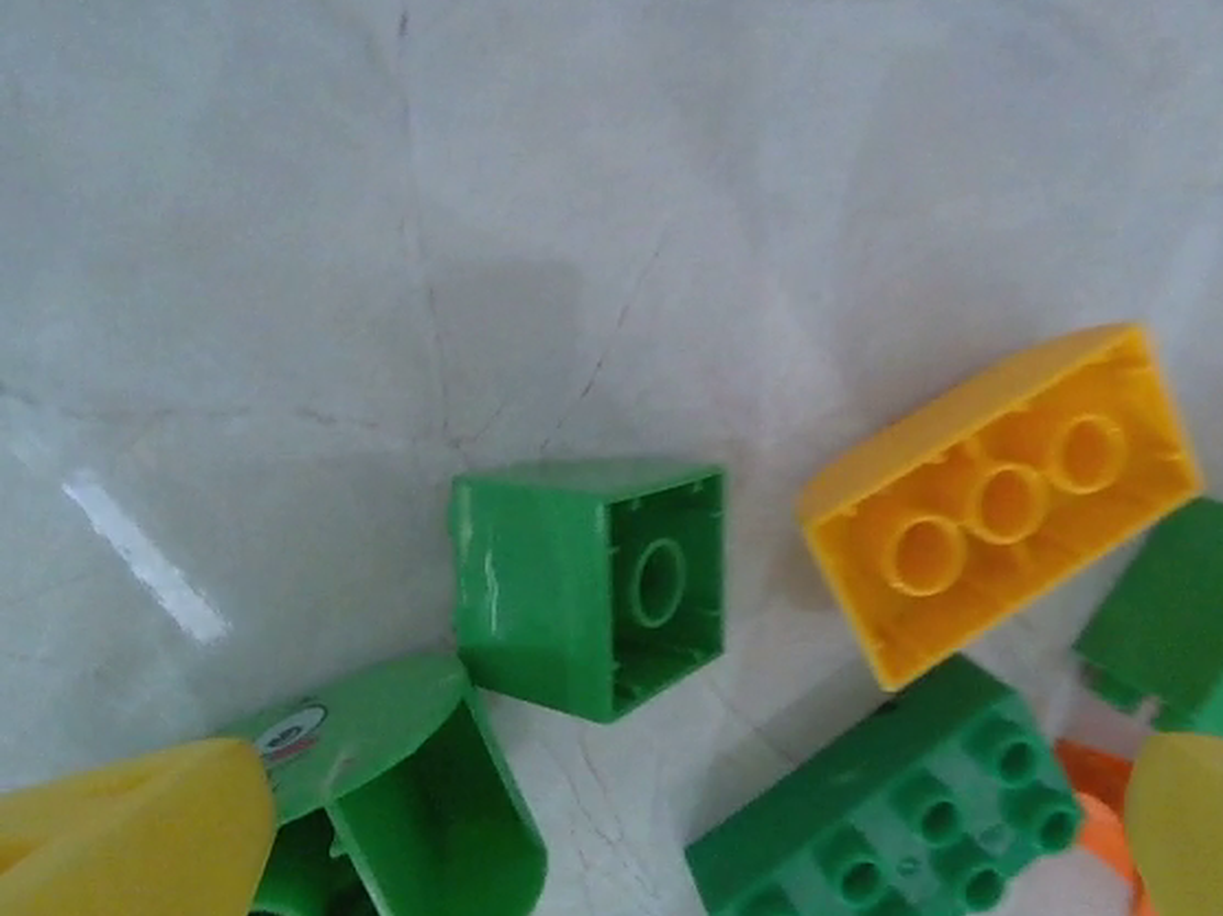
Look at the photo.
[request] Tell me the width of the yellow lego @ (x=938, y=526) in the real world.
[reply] 3.6 centimetres.
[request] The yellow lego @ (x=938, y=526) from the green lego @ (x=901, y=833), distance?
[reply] 5.3 centimetres.
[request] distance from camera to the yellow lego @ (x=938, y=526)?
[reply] 13.4 centimetres.
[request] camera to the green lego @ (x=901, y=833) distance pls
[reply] 14.3 centimetres.
